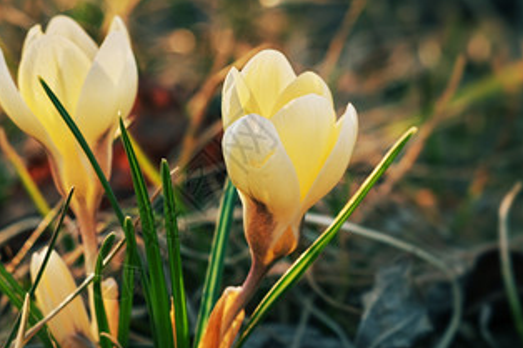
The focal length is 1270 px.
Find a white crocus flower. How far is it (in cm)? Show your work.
Position in the image: (82, 99)
Endpoints: (59, 15), (89, 265)
Apparent span = √((89 - 59)² + (265 - 15)²) = 252 px
Actual span ≈ 5.8 cm
Depth = focal length · actual span / apparent span = 1270 · 5.8 / 252 = 29.2 cm
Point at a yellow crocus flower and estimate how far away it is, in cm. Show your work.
Position in the image: (282, 149)
Endpoints: (278, 257), (282, 54)
Apparent span = √((282 - 278)² + (257 - 54)²) = 203 px
Actual span ≈ 4.3 cm
Depth = focal length · actual span / apparent span = 1270 · 4.3 / 203 = 26.9 cm
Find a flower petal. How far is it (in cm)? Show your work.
Position in the image: (107, 87)
Endpoints: (90, 142), (120, 22)
Apparent span = √((120 - 90)² + (142 - 22)²) = 124 px
Actual span ≈ 2.8 cm
Depth = focal length · actual span / apparent span = 1270 · 2.8 / 124 = 28.7 cm
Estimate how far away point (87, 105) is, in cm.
28.8
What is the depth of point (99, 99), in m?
0.29
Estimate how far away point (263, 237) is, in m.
0.28
